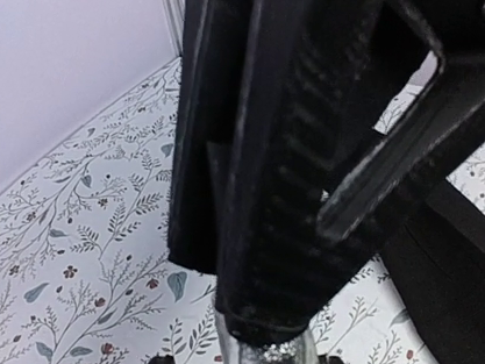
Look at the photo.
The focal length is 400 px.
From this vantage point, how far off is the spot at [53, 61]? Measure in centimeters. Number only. 58.1
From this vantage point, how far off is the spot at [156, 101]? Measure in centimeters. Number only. 64.7
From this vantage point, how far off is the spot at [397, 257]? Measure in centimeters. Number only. 31.9
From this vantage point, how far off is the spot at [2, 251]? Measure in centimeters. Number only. 42.4
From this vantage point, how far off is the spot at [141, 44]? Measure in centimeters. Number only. 74.0
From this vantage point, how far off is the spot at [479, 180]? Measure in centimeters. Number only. 39.4
